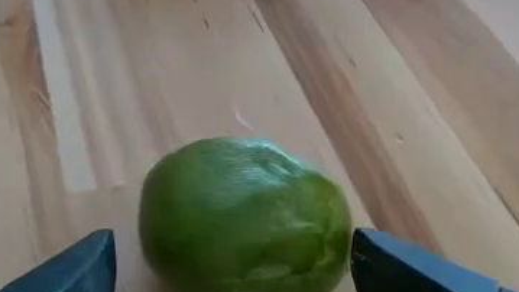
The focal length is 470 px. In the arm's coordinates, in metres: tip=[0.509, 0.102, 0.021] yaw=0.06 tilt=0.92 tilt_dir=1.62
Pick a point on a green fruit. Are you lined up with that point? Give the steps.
Green fruit: pixel (245, 232)
Going straight down, the gripper lands at: (242, 250)
Gap right in the image ~ -0.001 m
Gap up in the image ~ -0.001 m
Image right, in the arm's axes = (cos(yaw), sin(yaw)) = (cos(0.06), sin(0.06)) = (0.998, 0.060)
Image up, in the arm's axes = (-sin(yaw), cos(yaw)) = (-0.060, 0.998)
Move = gap right * image right + gap up * image up = -0.001 * (0.998, 0.060) + (-0.001) * (-0.060, 0.998) = (-0.001, -0.001) m
Target = tip + move = (0.509, 0.102) + (-0.001, -0.001) = (0.508, 0.101) m
Length of the move = sqrt((-0.001)**2 + (-0.001)**2) = 0.001 m
Lined up (within 0.02 m)? 0.001 < 0.02, so yes
